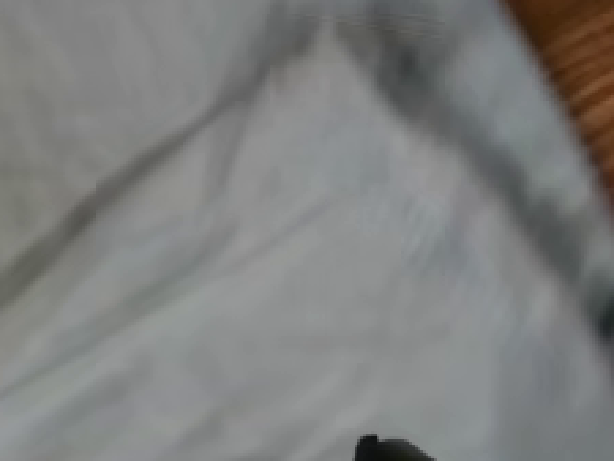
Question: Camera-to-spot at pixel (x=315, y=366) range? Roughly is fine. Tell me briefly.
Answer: It's about 20 centimeters away.

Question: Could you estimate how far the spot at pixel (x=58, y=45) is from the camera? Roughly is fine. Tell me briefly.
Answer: The camera is 19 centimeters from the spot at pixel (x=58, y=45).

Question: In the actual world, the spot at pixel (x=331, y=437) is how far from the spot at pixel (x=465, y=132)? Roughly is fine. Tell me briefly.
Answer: About 7 centimeters.

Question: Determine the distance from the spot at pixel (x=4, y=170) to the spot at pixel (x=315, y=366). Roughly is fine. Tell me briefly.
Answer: Around 8 centimeters, point to point.

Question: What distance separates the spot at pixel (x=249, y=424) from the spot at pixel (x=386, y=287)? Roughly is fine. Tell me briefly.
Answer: 5 centimeters

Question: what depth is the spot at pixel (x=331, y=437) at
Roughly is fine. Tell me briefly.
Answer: 21 centimeters from the camera.

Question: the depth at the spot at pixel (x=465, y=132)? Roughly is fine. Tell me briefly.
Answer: It's roughly 18 centimeters from the lens.

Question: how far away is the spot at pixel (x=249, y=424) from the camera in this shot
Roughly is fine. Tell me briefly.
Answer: Somewhere near 21 centimeters.

